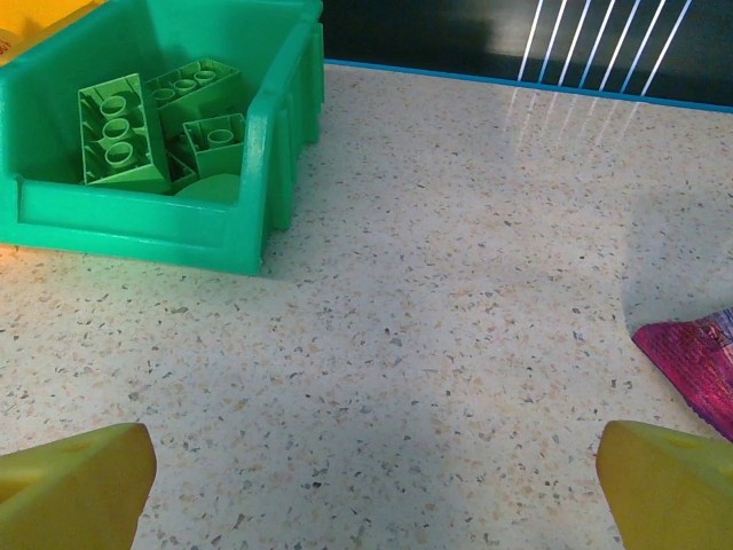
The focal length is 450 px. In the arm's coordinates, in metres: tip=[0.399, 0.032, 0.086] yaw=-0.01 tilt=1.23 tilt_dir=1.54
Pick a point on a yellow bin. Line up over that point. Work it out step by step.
Yellow bin: at (29, 22)
Spot straight below the gripper: (361, 542)
Offset right in the image ≈ -0.220 m
Offset up in the image ≈ 0.281 m
Image right, in the arm's axes = (cos(yaw), sin(yaw)) = (cos(-0.01), sin(-0.01)) = (1.000, -0.010)
Image up, in the arm's axes = (-sin(yaw), cos(yaw)) = (0.010, 1.000)
Move = offset right × image right + offset up × image up = -0.220 × (1.000, -0.010) + 0.281 × (0.010, 1.000) = (-0.217, 0.283) m
Goal = tip + move = (0.399, 0.032) + (-0.217, 0.283) = (0.182, 0.315) m
Length of the move = √((-0.217)² + 0.283²) = 0.357 m
Lined up before the move (within 0.02 m)? 0.357 ≥ 0.02, so no
